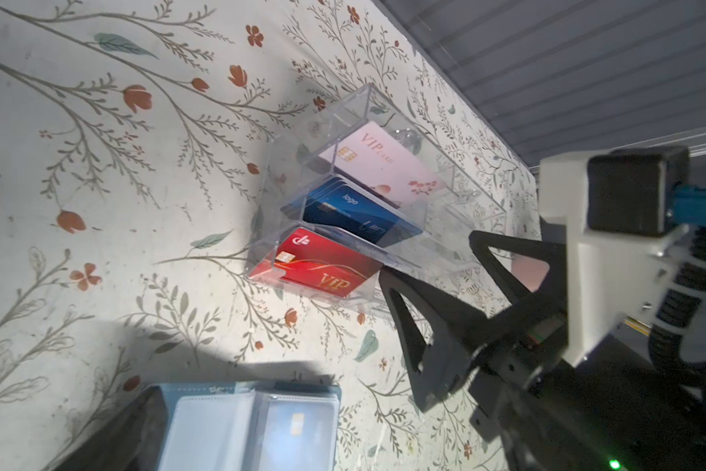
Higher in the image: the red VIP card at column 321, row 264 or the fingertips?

the red VIP card at column 321, row 264

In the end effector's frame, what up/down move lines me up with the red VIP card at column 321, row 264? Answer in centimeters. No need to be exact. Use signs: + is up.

-5

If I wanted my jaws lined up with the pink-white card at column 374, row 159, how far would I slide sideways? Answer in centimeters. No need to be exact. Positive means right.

3

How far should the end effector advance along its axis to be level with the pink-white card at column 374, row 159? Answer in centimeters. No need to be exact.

14

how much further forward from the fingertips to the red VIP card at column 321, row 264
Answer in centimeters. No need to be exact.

13

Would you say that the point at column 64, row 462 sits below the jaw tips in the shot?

yes

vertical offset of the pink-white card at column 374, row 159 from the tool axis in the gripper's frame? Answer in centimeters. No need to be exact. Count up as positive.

2

